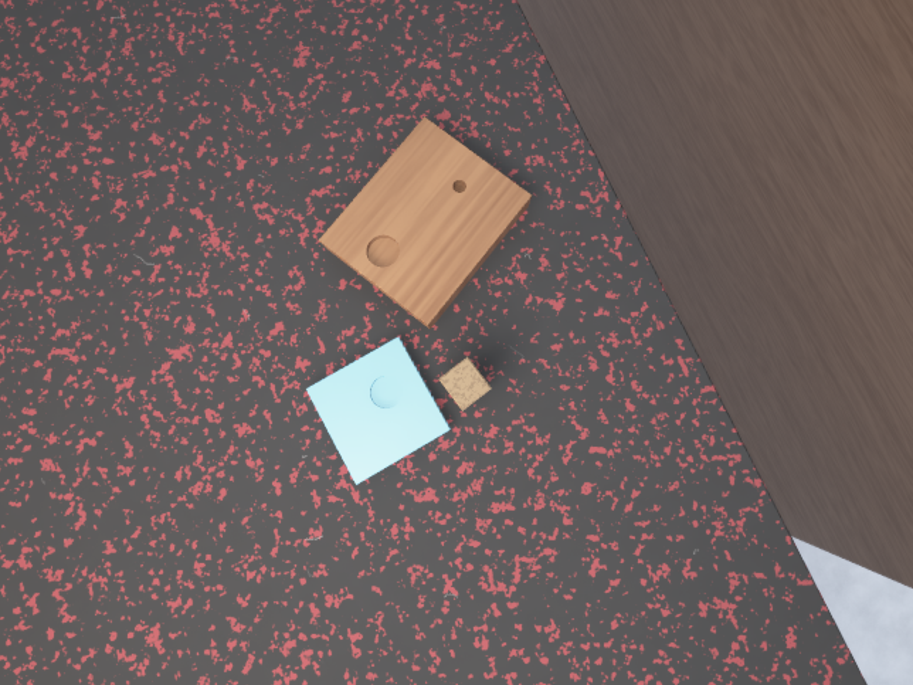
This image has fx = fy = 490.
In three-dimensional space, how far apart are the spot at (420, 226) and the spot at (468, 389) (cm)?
11.5

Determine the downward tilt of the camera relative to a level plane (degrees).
84

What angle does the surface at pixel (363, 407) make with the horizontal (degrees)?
1

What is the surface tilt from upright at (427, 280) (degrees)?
90

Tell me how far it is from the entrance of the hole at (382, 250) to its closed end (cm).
0.6

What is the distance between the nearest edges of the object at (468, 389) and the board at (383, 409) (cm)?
1.1

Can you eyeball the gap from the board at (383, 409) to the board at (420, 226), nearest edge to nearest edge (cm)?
1.6

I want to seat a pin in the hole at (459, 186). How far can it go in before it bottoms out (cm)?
0.8

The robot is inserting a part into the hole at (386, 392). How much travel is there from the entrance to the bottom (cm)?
0.3

